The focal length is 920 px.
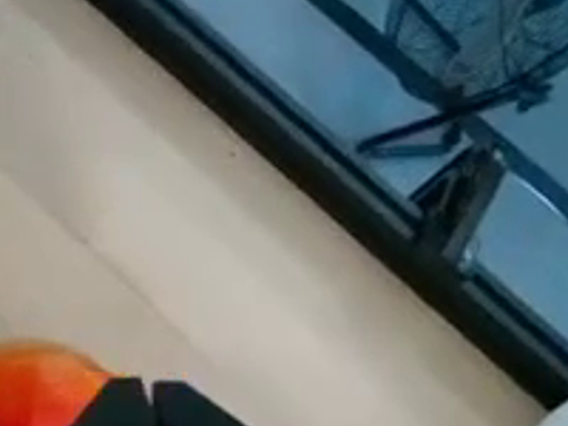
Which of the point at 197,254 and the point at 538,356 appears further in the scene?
the point at 538,356

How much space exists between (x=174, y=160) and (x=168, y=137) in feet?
0.04

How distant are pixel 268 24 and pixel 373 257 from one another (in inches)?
54.67

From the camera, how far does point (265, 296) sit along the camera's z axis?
0.38m

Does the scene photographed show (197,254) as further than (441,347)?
No

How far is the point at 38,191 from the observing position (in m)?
0.35

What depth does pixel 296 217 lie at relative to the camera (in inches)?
16.27

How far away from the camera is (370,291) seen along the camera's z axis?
413 millimetres

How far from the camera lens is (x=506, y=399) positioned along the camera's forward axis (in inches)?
16.59

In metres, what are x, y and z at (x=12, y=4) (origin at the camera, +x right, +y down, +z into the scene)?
(-0.118, -0.092, 0.393)

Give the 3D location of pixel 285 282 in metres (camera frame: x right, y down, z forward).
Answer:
(-0.001, 0.029, 0.393)

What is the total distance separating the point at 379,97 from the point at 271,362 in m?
1.47

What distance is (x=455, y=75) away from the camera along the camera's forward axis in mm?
1652

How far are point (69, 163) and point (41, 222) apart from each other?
1.26 inches

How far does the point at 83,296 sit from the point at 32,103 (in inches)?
3.47

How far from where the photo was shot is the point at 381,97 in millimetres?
1811

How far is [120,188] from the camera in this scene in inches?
14.70

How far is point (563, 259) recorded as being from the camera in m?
1.83

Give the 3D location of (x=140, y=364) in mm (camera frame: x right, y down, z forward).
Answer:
(-53, 56, 339)

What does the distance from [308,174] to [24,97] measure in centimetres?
12.9
